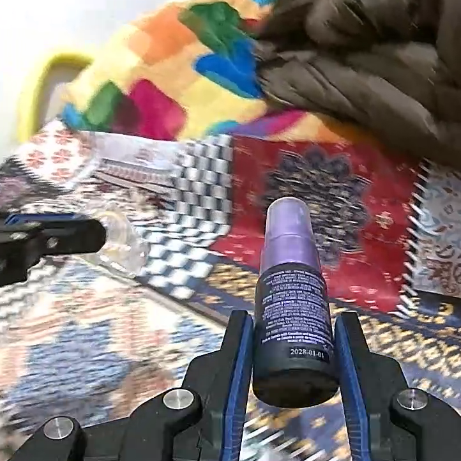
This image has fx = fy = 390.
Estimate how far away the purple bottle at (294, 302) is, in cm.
13.0
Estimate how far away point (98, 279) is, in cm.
35.2
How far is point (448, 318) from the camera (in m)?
0.29
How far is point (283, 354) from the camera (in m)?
0.10
